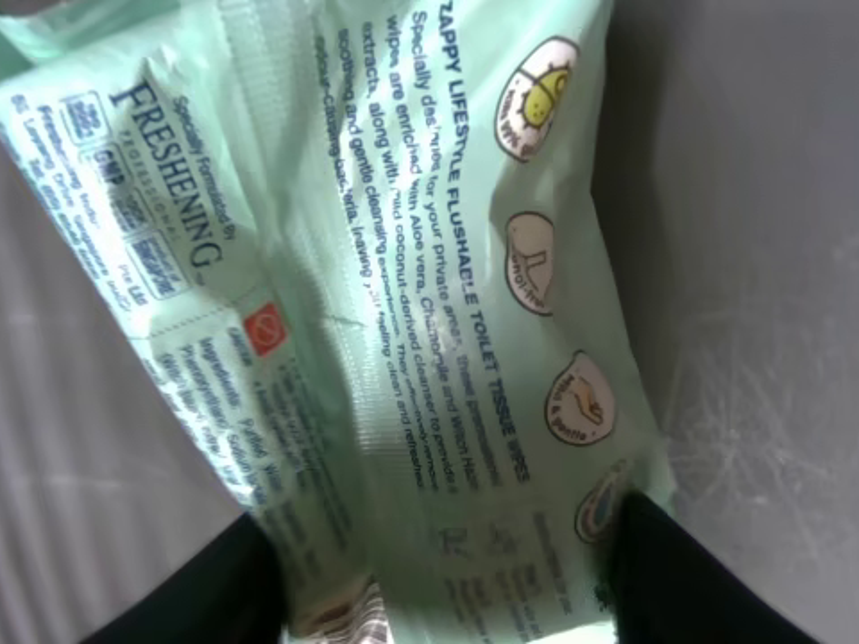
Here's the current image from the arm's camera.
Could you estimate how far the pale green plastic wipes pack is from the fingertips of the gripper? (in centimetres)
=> The separation between the fingertips and the pale green plastic wipes pack measures 6.1cm.
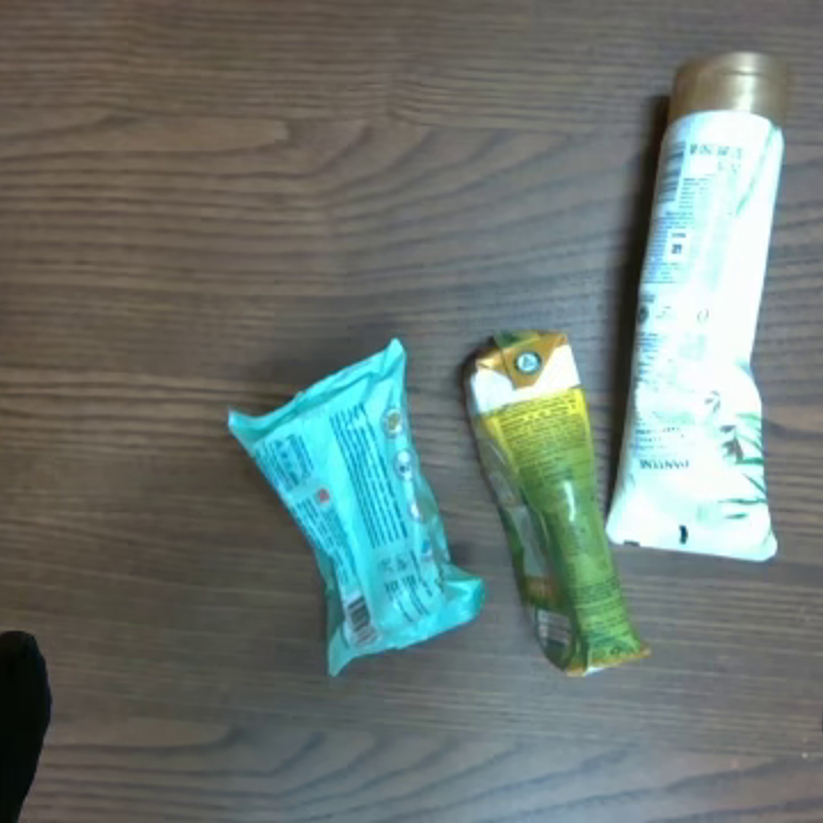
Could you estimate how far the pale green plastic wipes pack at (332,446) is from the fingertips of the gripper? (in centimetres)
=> The separation between the fingertips and the pale green plastic wipes pack measures 22.5cm.
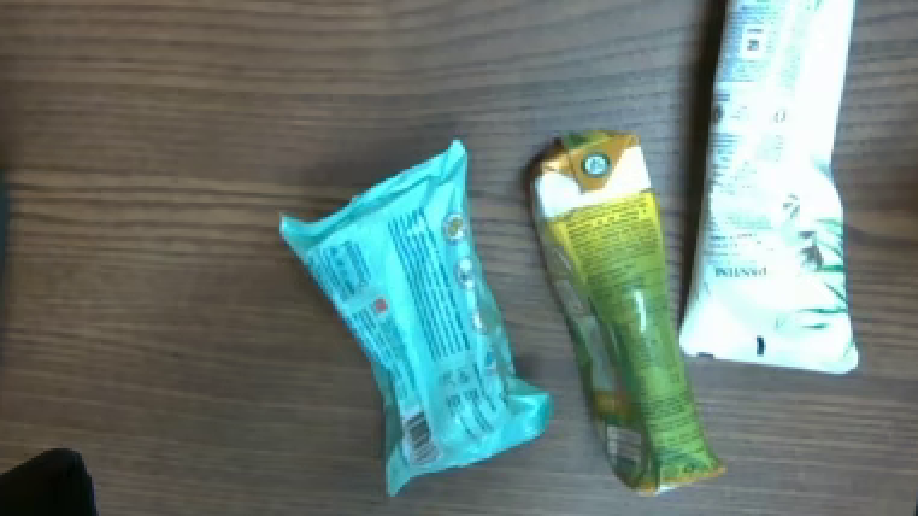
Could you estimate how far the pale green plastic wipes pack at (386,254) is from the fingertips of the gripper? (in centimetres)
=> The separation between the fingertips and the pale green plastic wipes pack measures 22.5cm.
